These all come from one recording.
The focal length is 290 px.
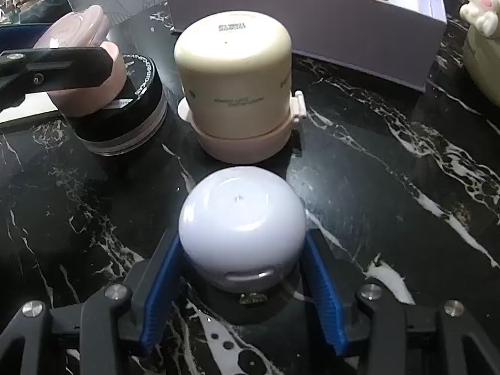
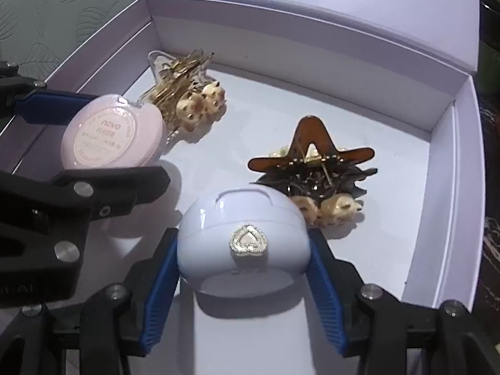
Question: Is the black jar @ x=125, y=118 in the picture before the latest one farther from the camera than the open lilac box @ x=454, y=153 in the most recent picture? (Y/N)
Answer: Y.

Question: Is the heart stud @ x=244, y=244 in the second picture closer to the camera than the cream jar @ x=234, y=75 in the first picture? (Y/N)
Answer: Y.

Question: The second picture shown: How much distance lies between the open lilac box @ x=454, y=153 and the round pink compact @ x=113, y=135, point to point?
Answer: Approximately 16.7 cm.

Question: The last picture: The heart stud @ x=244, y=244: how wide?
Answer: Approximately 1.1 cm.

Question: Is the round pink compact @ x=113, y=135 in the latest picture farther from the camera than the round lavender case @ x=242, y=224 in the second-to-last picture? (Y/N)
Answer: Y.

